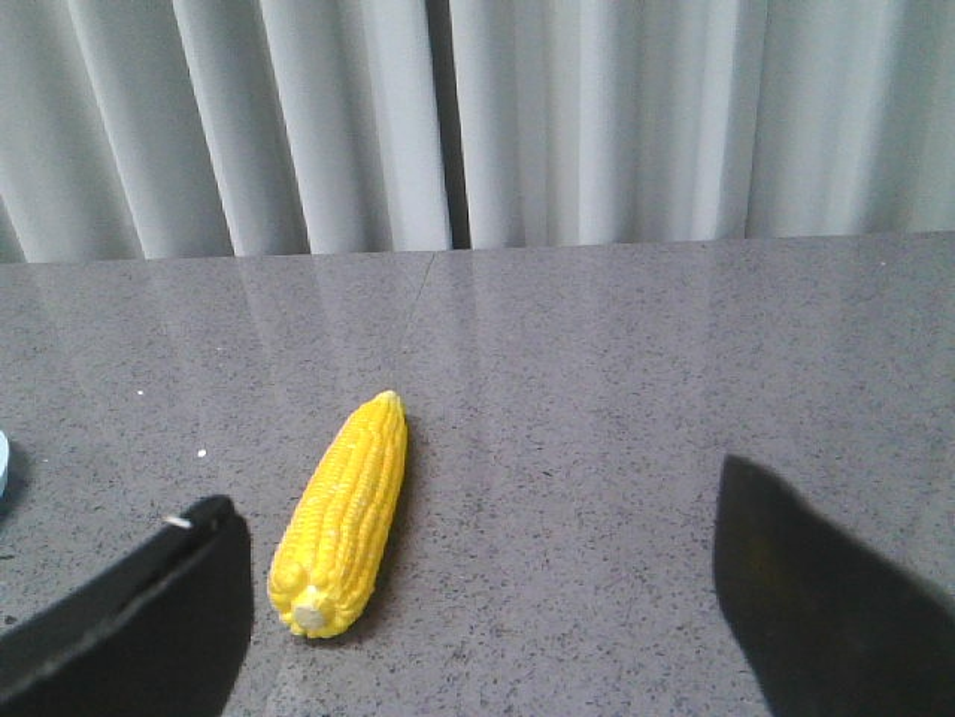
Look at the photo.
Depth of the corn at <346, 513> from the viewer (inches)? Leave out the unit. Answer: 14.4
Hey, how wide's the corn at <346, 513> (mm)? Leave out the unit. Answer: 50
